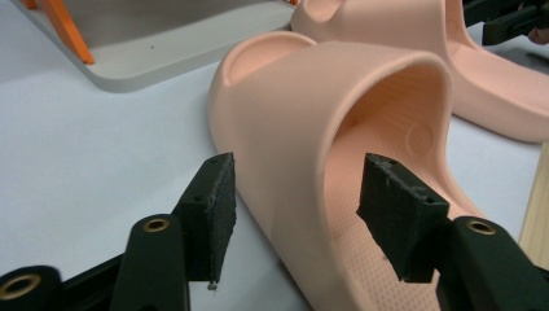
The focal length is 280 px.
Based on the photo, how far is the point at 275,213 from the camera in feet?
0.396

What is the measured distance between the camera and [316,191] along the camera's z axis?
0.274 ft

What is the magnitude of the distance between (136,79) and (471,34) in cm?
40.1

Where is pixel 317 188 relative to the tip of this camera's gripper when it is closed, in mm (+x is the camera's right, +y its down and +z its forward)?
(3, 2, -30)

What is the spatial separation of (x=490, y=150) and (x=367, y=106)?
0.122 m

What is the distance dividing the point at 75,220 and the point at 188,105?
10.2cm

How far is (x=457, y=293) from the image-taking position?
0.063 meters

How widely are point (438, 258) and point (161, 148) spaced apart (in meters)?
0.154

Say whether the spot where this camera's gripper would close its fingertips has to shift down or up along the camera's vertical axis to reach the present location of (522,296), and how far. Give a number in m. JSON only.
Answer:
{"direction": "down", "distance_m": 0.016}

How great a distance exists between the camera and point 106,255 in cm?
12.6

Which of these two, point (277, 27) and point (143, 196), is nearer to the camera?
point (143, 196)

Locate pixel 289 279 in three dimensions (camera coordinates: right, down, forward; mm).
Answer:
(7, 57, 130)

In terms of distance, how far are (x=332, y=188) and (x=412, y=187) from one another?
0.272 feet

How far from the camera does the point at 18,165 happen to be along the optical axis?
152 mm

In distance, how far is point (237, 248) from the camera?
0.138 meters

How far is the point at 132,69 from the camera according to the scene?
0.685ft

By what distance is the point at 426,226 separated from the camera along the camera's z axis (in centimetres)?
6.9

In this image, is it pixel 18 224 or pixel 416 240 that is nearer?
pixel 416 240

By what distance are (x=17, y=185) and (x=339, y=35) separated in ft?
0.778

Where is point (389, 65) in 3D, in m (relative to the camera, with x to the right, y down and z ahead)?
(0.037, -0.030, 0.092)

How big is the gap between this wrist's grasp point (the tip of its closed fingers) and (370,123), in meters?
0.074

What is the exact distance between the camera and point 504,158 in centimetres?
20.6

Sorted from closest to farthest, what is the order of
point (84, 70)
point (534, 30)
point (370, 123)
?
point (370, 123) → point (84, 70) → point (534, 30)

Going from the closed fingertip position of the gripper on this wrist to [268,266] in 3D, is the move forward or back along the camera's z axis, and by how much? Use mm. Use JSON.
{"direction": "forward", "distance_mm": 19}

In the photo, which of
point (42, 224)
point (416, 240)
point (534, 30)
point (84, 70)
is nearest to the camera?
point (416, 240)

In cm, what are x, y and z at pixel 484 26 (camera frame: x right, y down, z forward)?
(20.0, -12.3, 26.5)
